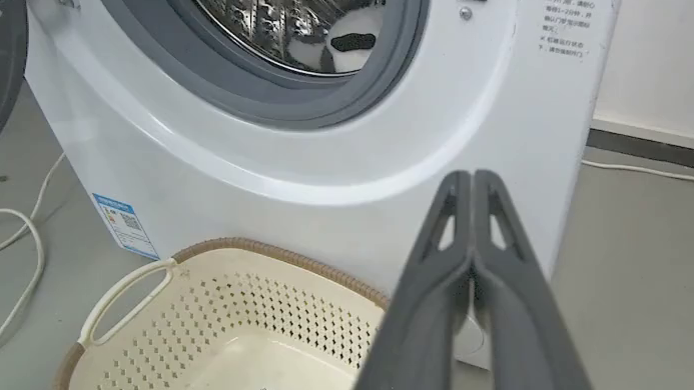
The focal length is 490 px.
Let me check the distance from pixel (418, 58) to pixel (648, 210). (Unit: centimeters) 62.8
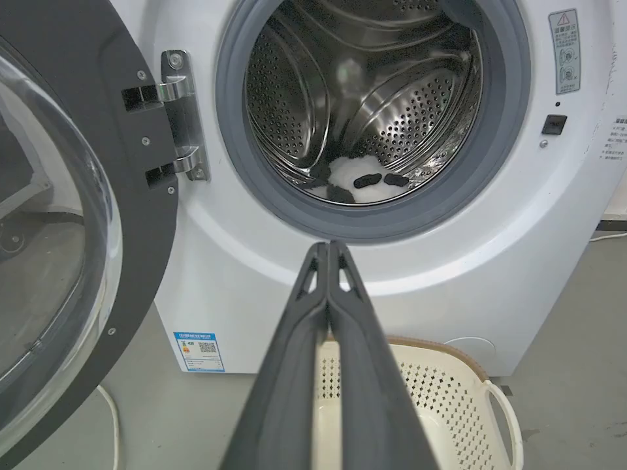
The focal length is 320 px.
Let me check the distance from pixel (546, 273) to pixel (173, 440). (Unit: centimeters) 65.8
